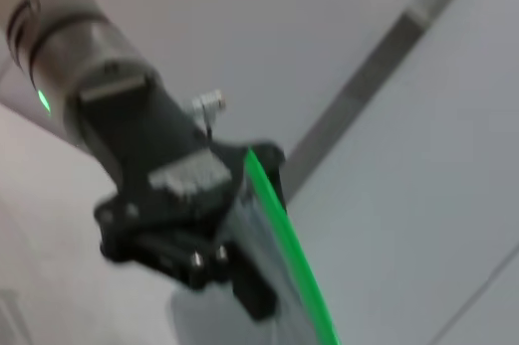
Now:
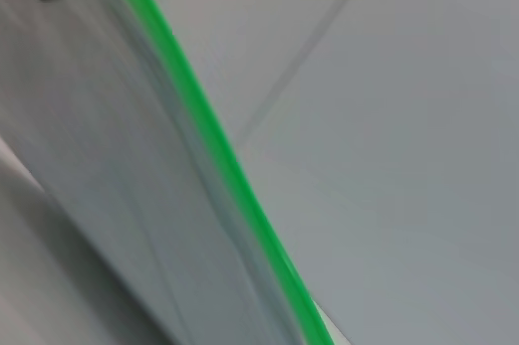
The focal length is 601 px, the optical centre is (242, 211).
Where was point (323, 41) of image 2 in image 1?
[509, 289]
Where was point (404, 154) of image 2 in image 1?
out of view
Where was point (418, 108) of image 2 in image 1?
out of view
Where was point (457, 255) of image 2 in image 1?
out of view
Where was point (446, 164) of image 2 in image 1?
out of view
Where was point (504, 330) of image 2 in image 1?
out of view
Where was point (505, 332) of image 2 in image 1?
out of view
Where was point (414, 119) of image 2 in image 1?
out of view
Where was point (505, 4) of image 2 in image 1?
out of view
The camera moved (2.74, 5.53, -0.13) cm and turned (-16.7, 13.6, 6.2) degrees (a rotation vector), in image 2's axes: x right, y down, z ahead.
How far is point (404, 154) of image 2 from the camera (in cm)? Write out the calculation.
In image 1: out of view, so can't triangulate
Estimated depth ~ 60.5 cm
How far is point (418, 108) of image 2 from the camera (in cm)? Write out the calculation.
In image 1: out of view, so can't triangulate
Estimated depth ~ 59.7 cm
